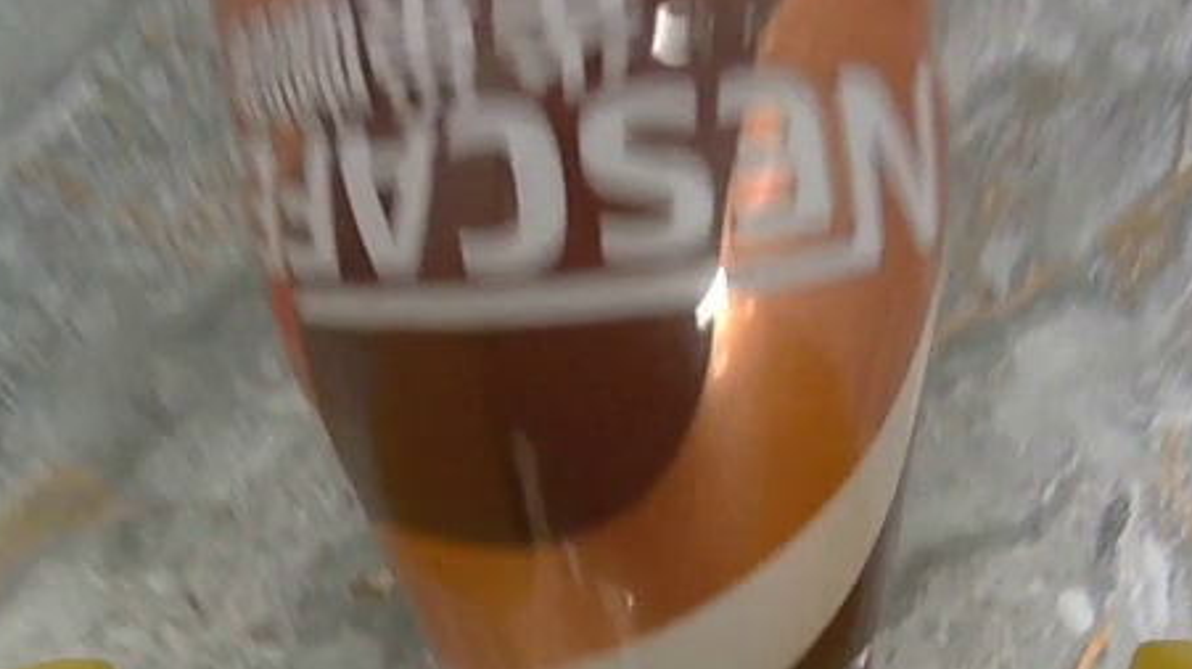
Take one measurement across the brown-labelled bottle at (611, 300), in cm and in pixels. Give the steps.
True size ≈ 4.7 cm
Endpoints: (283, 333), (940, 268)
Size in the image = √((940 − 283)² + (333 − 268)²) = 660 px
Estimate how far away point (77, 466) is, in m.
0.11
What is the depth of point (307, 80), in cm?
6.5
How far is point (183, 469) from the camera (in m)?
0.11
